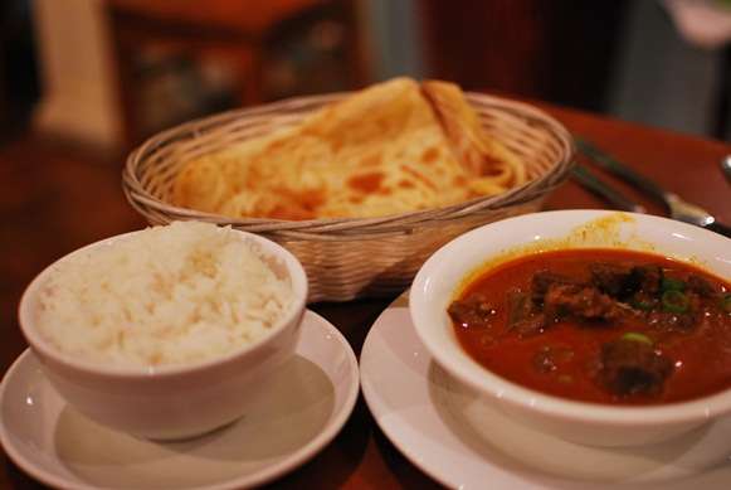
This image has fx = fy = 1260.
The camera is separated from the white rice bowl at pixel (164, 297) by 53 centimeters.
The roti canai flatbread has a depth from the camera of 77 centimeters.
The chunk of lamb meat at pixel (580, 302) has a depth from the camera of 54 centimeters.
